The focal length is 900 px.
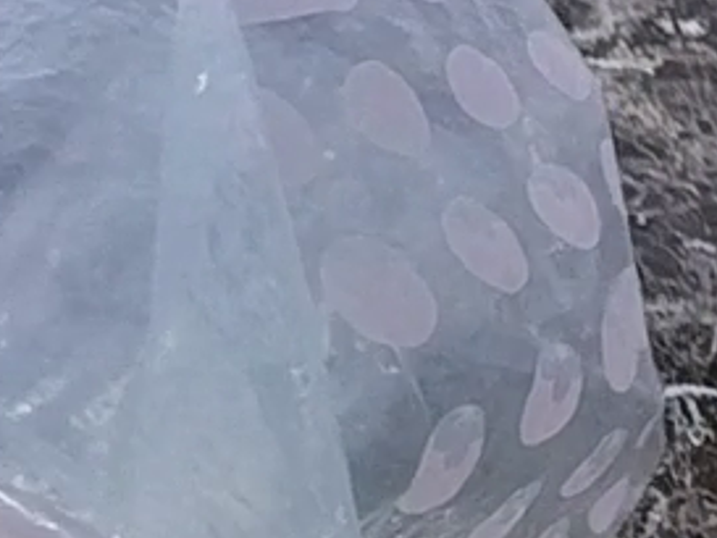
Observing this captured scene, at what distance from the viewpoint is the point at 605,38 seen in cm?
45.7

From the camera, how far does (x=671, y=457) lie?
35.7 cm

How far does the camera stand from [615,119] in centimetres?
43.4

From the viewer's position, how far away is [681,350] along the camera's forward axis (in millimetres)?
376

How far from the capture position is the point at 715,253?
39.1 centimetres

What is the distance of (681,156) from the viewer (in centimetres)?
41.7

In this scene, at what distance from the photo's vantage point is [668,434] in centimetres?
36.2

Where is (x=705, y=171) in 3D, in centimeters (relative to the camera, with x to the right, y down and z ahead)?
(16.7, -4.7, 40.9)

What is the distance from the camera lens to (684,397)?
36.7 cm

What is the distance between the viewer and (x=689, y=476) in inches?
13.87
